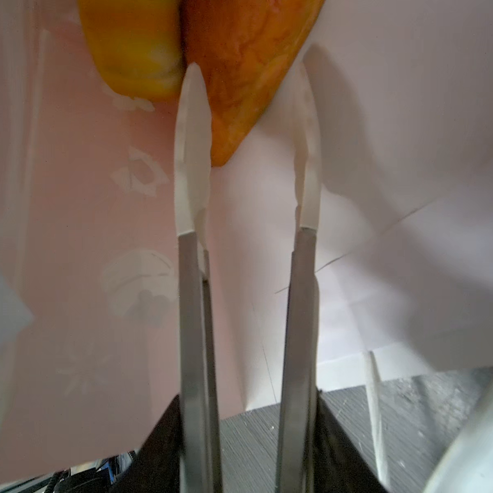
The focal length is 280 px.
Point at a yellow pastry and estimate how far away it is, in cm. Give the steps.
Pixel: (131, 46)
Edge pixels: (89, 50), (181, 50)
Size in the image = 181 - 89 = 92 px
Actual size ~ 4.4 cm
Distance = focal length * actual size / size in the image = 280 * 4.4 / 92 = 13.4 cm
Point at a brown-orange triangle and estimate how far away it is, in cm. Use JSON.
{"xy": [242, 42], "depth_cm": 12.4}
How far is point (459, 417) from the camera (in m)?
0.103
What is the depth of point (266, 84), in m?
0.138
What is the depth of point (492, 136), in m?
0.087
